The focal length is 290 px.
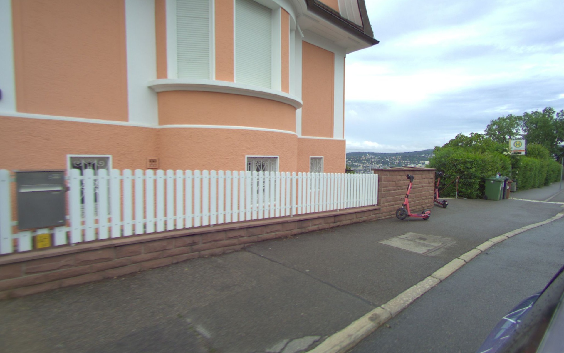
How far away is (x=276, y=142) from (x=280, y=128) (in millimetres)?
315

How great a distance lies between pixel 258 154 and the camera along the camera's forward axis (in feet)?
20.2

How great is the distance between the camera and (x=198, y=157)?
5.56 metres

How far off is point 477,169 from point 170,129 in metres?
13.5

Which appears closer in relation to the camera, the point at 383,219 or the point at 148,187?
the point at 148,187

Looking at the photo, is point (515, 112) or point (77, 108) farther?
point (515, 112)

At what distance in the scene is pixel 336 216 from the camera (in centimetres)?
648

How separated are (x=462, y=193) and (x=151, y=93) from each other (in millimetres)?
13610

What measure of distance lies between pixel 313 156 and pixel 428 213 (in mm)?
3606

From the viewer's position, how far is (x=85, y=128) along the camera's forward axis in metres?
4.87

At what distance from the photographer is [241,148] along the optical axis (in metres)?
5.91

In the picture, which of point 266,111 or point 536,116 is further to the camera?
point 536,116

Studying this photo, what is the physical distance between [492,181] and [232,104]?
43.1 feet

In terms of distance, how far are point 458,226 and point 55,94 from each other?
8.87m

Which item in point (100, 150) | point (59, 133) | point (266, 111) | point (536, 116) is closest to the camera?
point (59, 133)

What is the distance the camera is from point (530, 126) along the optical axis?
2765 inches

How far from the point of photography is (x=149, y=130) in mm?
5569

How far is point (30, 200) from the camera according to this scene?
296 cm

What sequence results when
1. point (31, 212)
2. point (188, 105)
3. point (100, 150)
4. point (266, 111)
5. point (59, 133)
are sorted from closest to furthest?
1. point (31, 212)
2. point (59, 133)
3. point (100, 150)
4. point (188, 105)
5. point (266, 111)

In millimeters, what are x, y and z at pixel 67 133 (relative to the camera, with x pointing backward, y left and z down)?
(-4699, 3402, -619)

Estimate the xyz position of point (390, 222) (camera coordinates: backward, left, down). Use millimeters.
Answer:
(-7539, -2906, 1228)

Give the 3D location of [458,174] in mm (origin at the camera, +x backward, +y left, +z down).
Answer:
(-13533, -8348, 47)

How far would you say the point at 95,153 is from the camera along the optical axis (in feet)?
16.3
